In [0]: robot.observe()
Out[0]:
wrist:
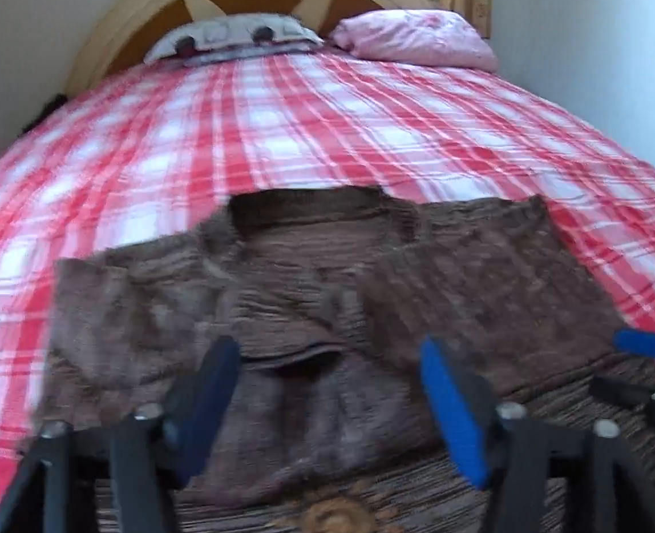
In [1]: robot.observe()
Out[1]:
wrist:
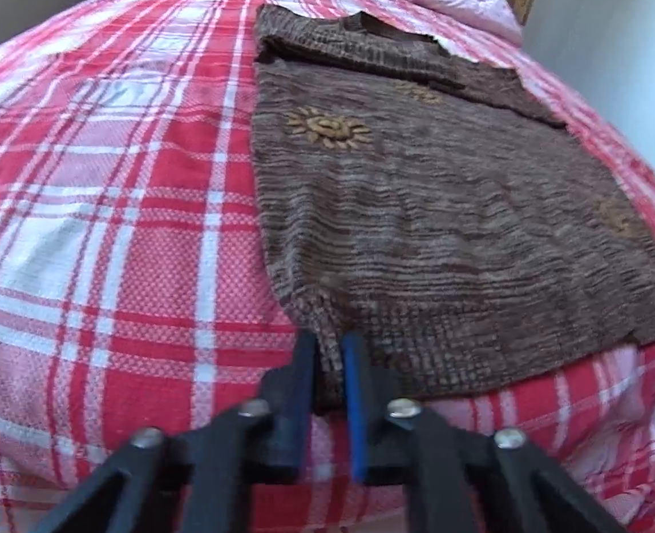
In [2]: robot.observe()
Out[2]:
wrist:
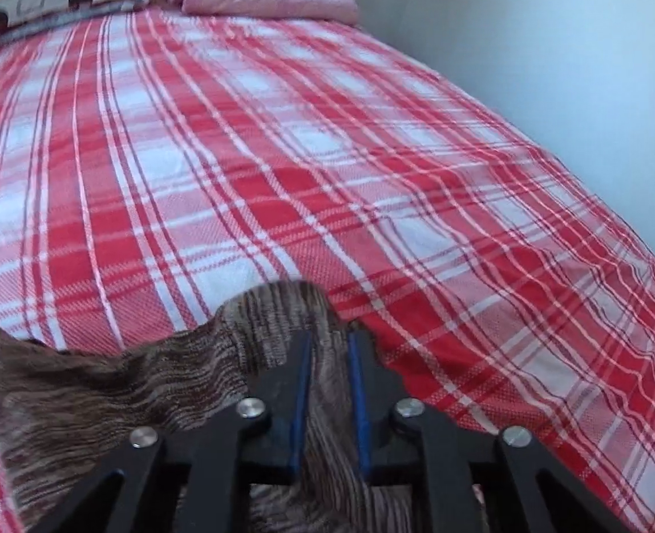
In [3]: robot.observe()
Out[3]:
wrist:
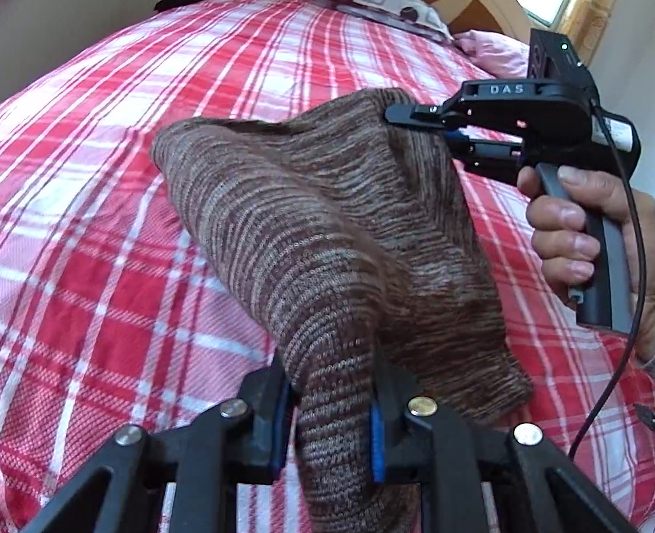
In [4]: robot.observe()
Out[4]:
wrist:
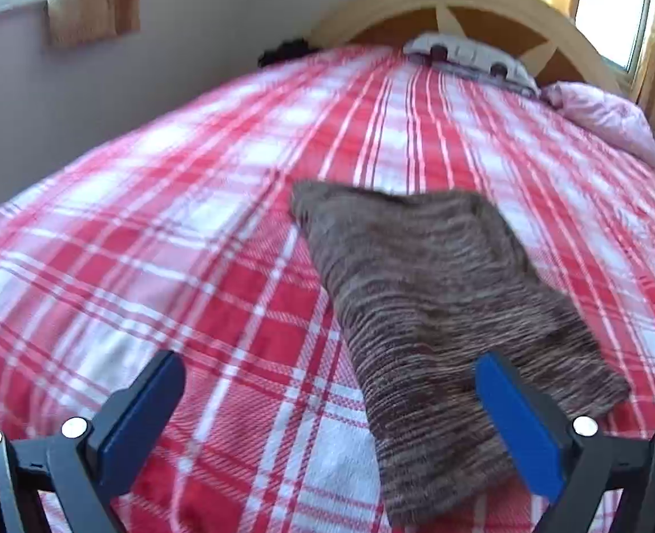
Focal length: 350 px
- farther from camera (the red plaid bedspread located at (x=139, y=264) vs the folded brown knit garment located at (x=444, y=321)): The red plaid bedspread.
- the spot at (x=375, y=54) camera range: 127.1 cm.
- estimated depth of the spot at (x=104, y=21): 72.8 cm.
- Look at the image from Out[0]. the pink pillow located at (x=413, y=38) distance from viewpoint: 96.5 cm.
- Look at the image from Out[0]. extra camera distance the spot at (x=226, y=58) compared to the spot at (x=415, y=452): 82.7 cm.
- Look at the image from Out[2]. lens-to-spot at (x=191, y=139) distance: 31.6 cm.
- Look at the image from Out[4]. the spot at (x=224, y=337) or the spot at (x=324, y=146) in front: The spot at (x=224, y=337).
